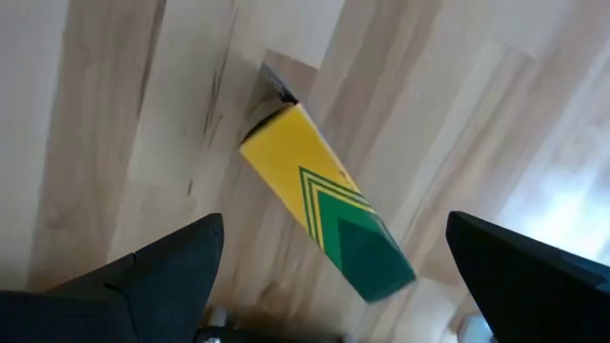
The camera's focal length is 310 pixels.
The side-to-side move that centers the gripper on the yellow-and-green crayon box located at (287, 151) is 19 millimeters left.
Looking down the gripper's axis, the fingertips are behind the yellow-and-green crayon box by 19 millimeters.
